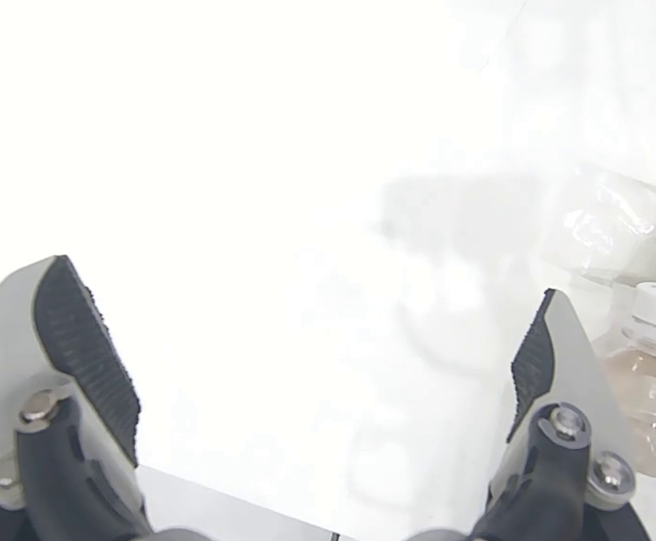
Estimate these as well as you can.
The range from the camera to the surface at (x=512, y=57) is 7.8 inches.
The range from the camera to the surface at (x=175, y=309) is 10.1 inches.
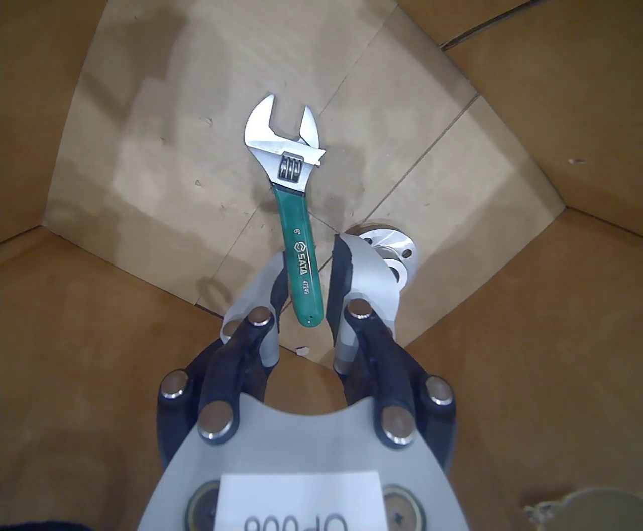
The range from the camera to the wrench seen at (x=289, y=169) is 5.0 inches.
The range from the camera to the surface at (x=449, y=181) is 5.6 inches.
